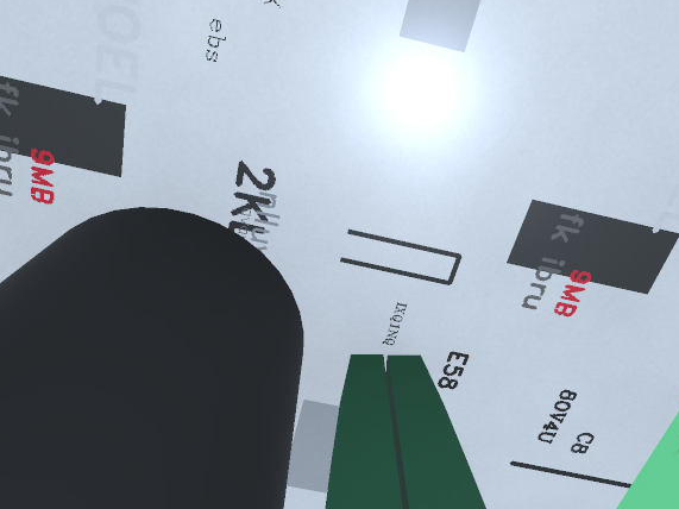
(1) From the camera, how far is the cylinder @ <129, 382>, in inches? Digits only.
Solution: 2.3
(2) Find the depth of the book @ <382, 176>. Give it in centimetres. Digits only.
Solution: 9.9
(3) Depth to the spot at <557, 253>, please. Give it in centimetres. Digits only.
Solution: 10.5
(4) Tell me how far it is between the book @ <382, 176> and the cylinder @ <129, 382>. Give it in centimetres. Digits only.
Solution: 5.9
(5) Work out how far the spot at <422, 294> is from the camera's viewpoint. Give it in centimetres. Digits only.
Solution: 11.0
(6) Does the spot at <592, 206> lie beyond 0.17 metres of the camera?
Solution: no
